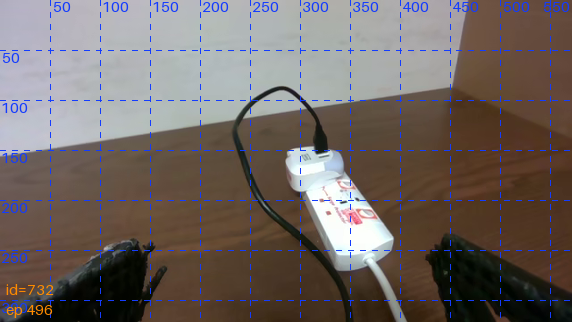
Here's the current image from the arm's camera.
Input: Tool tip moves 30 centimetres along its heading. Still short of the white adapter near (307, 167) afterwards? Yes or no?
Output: No.
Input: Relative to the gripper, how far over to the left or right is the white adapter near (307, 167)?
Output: 2.7 centimetres to the right, approximately.
